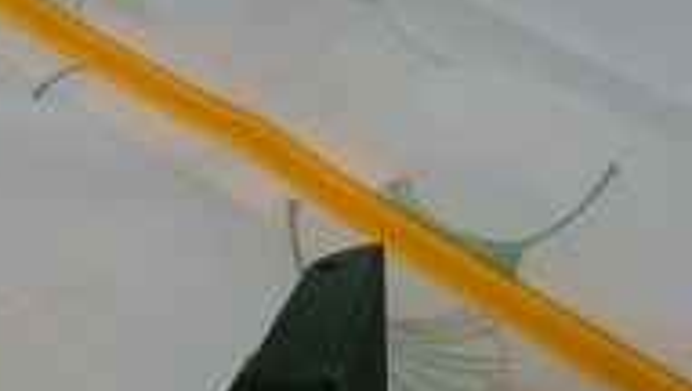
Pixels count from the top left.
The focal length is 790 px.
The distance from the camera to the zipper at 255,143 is 0.18 m.
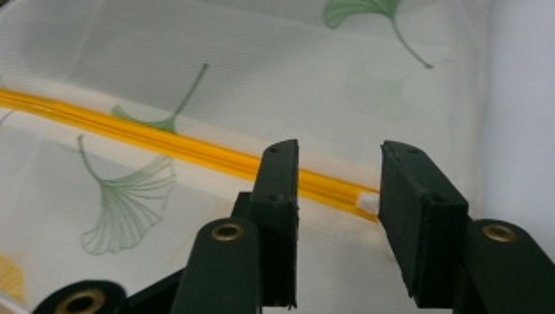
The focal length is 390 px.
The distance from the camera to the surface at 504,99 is 0.17 m.
